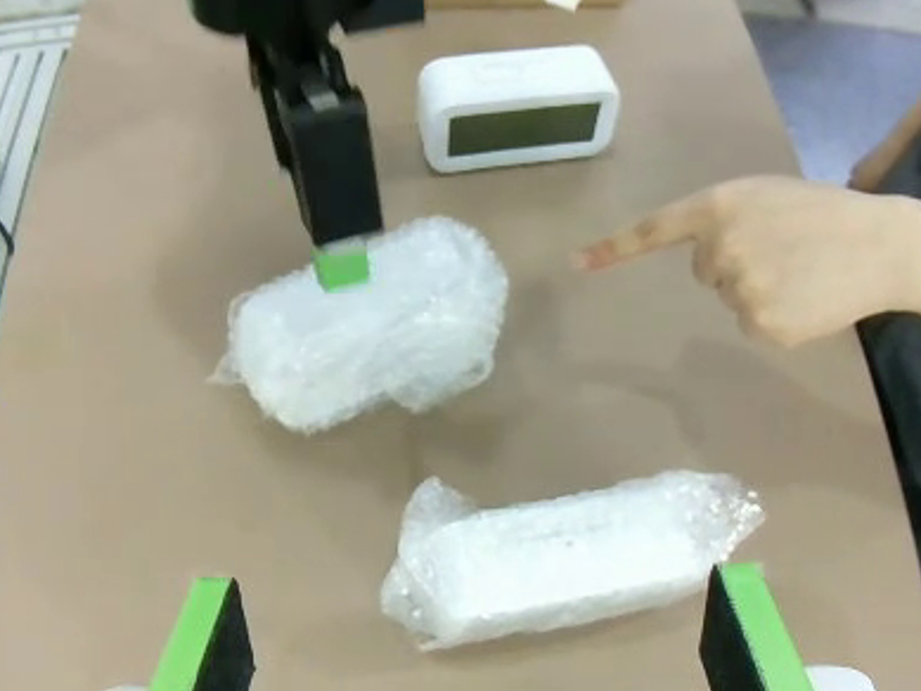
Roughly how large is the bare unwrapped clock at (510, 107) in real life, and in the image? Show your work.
Physical size ≈ 14.1 cm
Endpoints: (417, 119), (619, 94)
Size in pixels = √((619 − 417)² + (119 − 94)²) = 204 px
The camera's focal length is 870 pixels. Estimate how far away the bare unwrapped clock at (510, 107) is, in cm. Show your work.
Depth = focal length × physical size ÷ size in pixels = 870 × 14.1 ÷ 204 = 60.1 cm
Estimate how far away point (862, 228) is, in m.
0.364
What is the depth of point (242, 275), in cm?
56.4
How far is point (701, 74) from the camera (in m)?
0.684
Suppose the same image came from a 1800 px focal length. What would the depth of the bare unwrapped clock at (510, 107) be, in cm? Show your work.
Depth = focal length × physical size ÷ size in pixels = 1800 × 14.1 ÷ 204 = 124.4 cm
